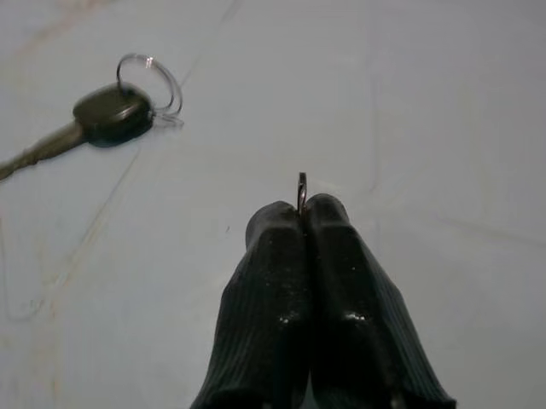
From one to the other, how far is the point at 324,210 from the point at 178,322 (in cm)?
5.6

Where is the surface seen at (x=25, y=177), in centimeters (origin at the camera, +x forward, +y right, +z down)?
(14.1, -10.1, -0.9)

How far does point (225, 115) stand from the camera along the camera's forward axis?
0.569 ft

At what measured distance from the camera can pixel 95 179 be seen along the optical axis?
14.2 centimetres

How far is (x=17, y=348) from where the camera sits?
99 mm

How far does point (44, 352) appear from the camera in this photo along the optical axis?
9.8cm

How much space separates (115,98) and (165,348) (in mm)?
114

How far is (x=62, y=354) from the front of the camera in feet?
0.322

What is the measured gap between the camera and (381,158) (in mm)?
157

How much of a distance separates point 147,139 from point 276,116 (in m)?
0.063

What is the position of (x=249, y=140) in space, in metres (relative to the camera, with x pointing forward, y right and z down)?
(0.162, -0.011, -0.027)

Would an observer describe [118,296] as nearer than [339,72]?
Yes

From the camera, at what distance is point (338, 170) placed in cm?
15.0

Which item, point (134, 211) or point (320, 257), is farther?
point (134, 211)

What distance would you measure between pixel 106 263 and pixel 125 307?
0.019 meters

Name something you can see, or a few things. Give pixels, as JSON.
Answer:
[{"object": "thin metal ring", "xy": [301, 193]}]

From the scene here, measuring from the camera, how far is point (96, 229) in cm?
12.6
